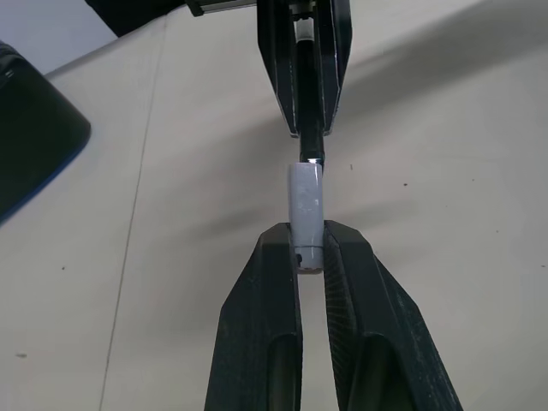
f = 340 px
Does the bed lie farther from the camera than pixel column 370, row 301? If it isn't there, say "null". null
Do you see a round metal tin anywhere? no
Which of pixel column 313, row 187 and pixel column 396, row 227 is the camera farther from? pixel column 396, row 227
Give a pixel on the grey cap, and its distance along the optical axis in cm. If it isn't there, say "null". column 306, row 214, 9 cm
